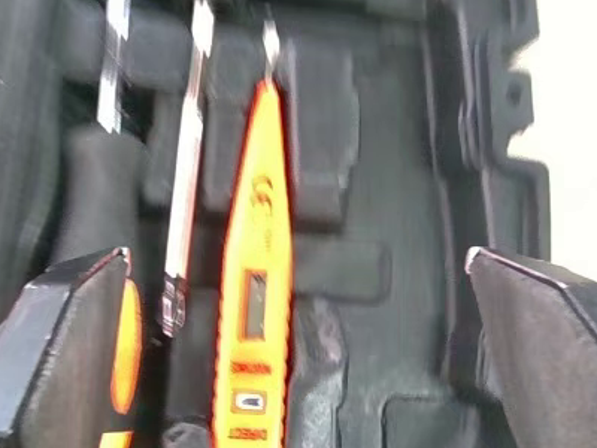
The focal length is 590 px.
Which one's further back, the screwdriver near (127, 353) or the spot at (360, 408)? The spot at (360, 408).
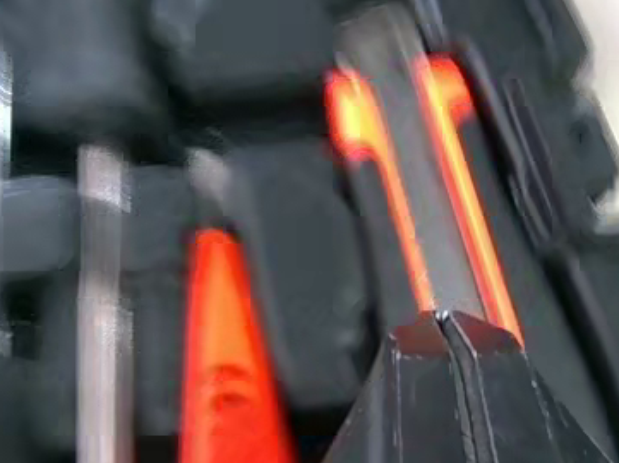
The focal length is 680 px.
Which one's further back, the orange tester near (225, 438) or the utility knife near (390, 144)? The utility knife.
